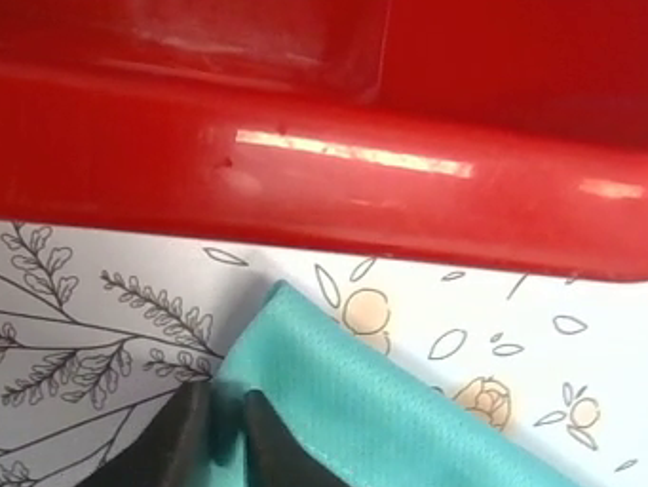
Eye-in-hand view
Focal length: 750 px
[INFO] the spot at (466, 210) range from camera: 7.4 cm.
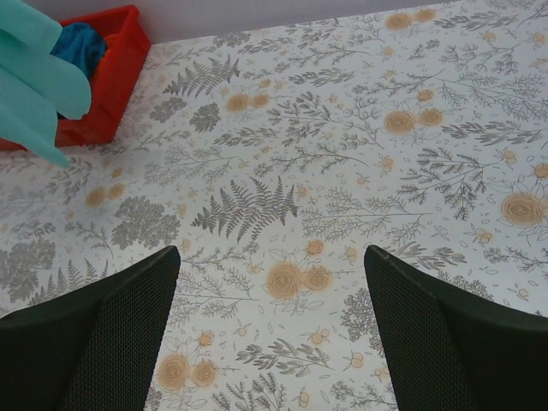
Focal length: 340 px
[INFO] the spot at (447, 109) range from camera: 44.4 cm.
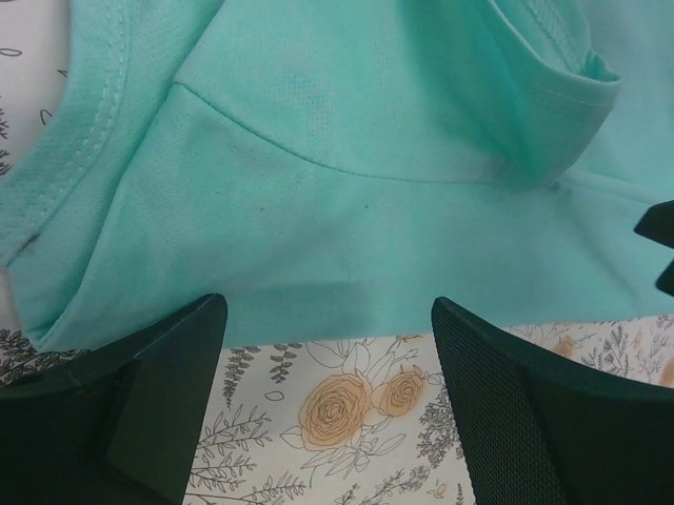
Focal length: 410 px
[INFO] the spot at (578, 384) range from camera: 7.2 cm.
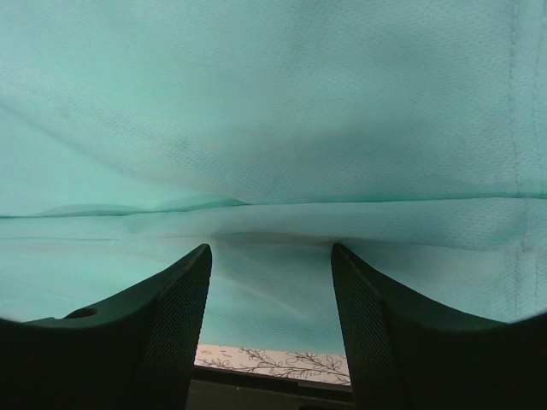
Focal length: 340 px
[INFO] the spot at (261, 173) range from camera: 13.7 cm.
